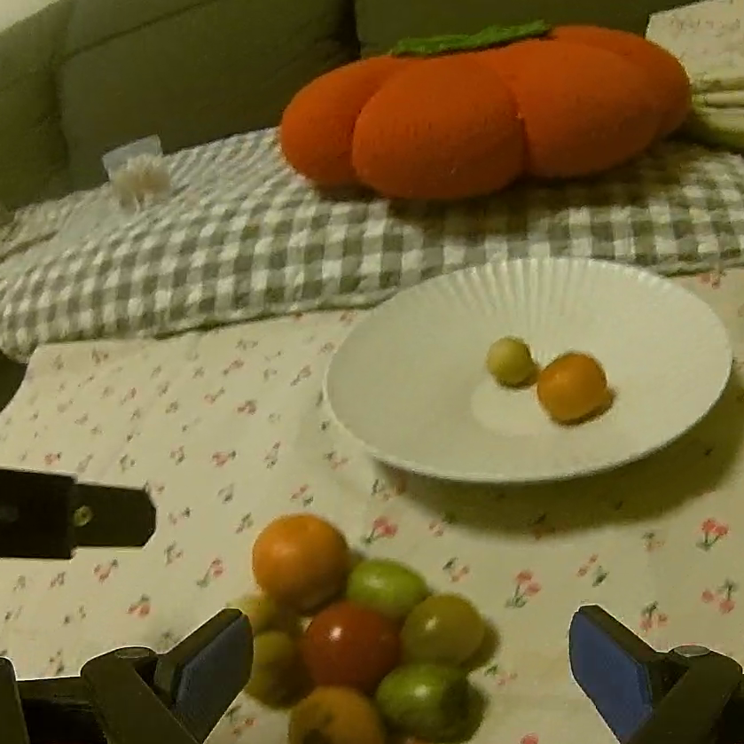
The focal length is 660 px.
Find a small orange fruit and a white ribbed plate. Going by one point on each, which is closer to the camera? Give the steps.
Small orange fruit: pixel (572, 387), depth ≈ 32.1 cm
White ribbed plate: pixel (412, 398), depth ≈ 36.0 cm
Compare the depths: 32.1 < 36.0
Answer: small orange fruit
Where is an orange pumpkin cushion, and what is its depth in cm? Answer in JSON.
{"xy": [483, 105], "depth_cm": 41.5}
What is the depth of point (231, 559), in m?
0.316
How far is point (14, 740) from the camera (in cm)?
6.2
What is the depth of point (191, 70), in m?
0.890
